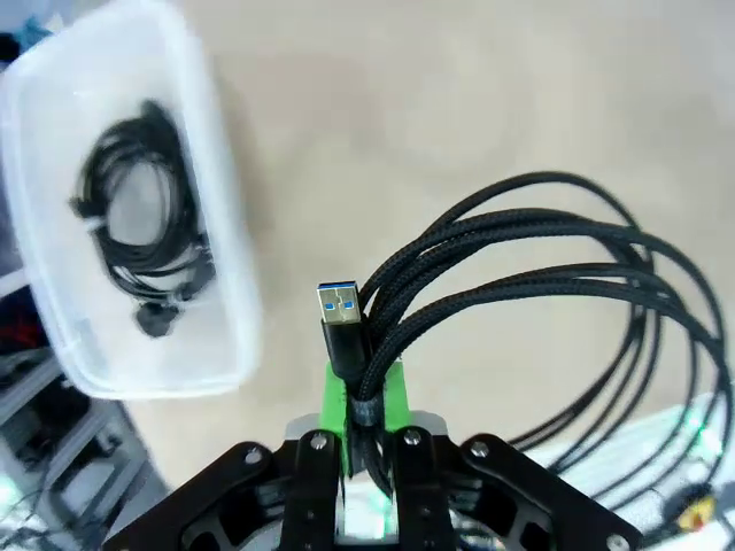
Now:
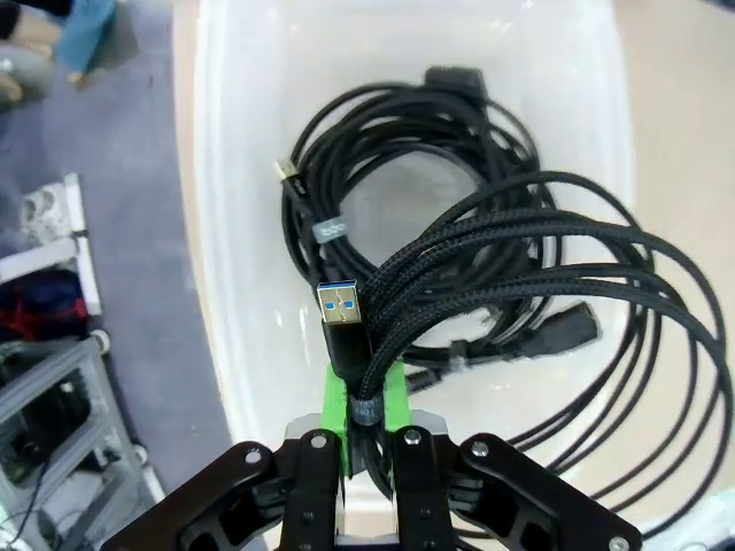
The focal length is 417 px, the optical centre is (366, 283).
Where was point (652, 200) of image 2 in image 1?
[363, 144]
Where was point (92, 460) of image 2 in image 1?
[96, 446]
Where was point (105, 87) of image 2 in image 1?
hidden
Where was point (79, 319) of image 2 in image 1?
hidden
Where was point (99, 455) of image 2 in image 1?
[103, 441]
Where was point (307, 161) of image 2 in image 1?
[85, 182]
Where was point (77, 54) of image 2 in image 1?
hidden
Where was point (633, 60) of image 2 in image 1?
[327, 27]
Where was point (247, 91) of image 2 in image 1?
[45, 155]
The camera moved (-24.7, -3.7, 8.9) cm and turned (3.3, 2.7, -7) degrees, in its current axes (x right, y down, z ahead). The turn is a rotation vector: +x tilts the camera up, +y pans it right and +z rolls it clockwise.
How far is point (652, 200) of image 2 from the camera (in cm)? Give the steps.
In image 1: (363, 144)
Lens distortion: too large to triangulate
Depth: about 28.8 cm
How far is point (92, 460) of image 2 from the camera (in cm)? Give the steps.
In image 1: (96, 446)
Lens distortion: too large to triangulate
Depth: about 120.6 cm
